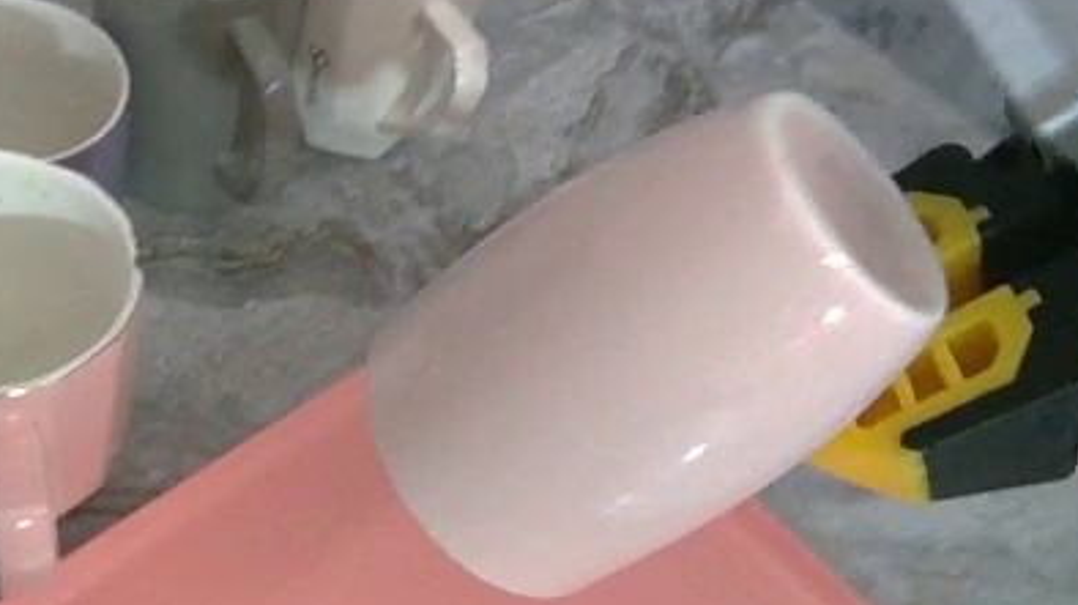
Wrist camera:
What's the biggest dimension of the pink mug located at (677,327)? -> 0.116 metres.
need width of the pink mug located at (677,327) -> 0.070 metres.
Identify the one closer to the camera: the pink mug located at (677,327) or the tray. -> The pink mug.
